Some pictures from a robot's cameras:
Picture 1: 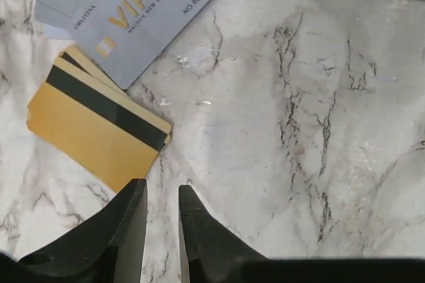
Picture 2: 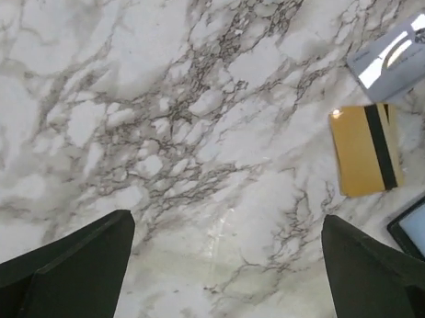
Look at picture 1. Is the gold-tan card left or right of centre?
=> Left.
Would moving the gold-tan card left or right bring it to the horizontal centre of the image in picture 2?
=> Left.
